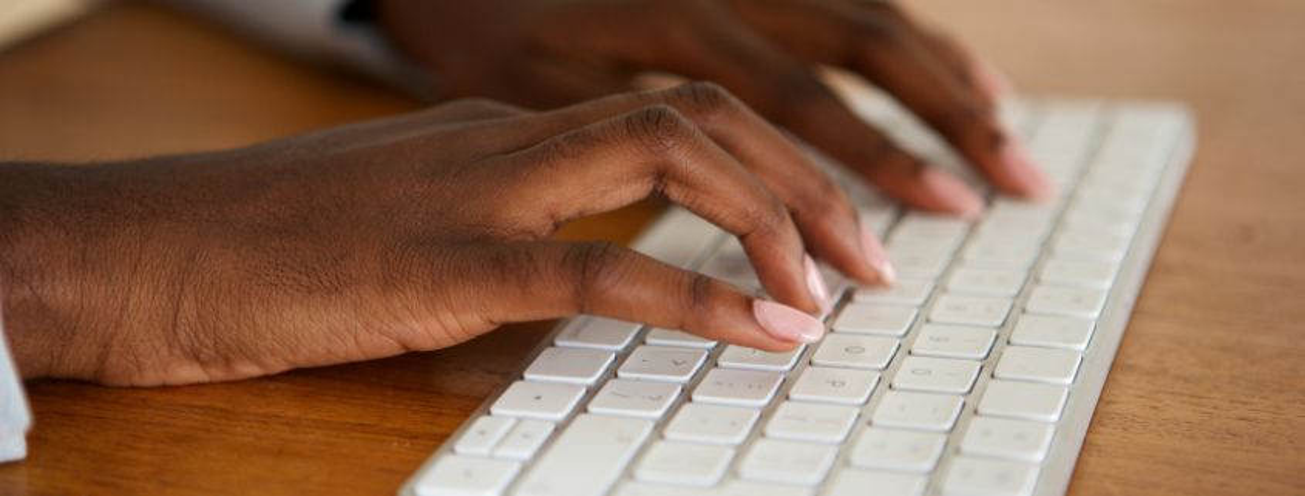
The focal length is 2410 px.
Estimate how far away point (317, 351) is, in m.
0.431
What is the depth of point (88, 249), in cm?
43.4
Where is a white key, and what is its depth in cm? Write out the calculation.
Pixel: (786, 462)
Endpoints: (738, 465), (833, 461)
Size in pixels = sqrt((833 - 738)^2 + (465 - 461)^2) = 95 px
True size: about 1.5 cm
Distance from the camera = focal length * true size / size in pixels = 2410 * 1.5 / 95 = 38.1 cm
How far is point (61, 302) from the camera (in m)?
0.431
